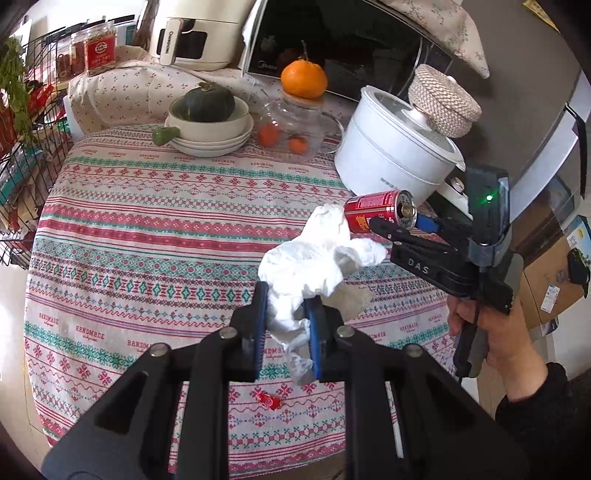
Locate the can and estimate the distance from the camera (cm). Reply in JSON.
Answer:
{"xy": [381, 214], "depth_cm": 23.4}

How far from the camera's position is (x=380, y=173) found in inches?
13.55

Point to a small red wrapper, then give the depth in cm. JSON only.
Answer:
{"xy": [269, 400], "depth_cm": 19.0}

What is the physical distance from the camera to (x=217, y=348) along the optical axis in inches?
2.68

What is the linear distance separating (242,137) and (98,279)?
12.40 inches

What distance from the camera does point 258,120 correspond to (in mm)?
404

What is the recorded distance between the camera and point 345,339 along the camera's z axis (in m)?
0.07

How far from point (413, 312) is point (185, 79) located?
0.64 metres

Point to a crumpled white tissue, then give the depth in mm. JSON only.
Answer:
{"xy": [314, 266], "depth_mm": 113}

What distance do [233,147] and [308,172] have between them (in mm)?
148

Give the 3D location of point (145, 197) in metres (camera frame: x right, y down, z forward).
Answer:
(-0.208, -0.052, 0.288)

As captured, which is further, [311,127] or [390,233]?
[311,127]

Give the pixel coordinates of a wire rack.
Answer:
[22, 148]

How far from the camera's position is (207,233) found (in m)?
0.29

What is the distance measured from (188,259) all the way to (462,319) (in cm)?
31.4

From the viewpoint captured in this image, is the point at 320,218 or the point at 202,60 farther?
the point at 202,60

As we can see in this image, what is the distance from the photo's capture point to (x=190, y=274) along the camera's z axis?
0.25 meters

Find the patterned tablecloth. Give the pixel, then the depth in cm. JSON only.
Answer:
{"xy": [148, 236], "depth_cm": 25.7}

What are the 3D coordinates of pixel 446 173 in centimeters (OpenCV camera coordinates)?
(28.4, -10.4, 31.8)

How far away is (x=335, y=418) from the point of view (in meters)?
0.19

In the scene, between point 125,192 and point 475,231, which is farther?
point 125,192

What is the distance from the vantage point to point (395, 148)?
11.94 inches
